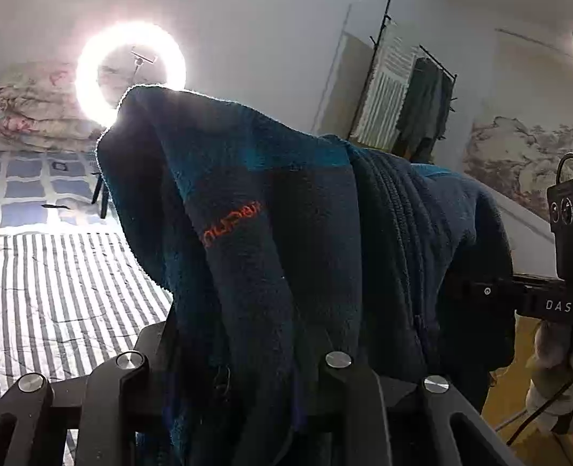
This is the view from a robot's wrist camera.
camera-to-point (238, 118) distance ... 9.8 cm.
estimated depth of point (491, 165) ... 309.2 cm.
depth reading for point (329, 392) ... 7.5 cm.
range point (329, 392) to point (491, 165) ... 386.2 cm.
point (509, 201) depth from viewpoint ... 294.9 cm.
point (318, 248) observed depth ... 10.6 cm.
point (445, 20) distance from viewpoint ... 266.5 cm.
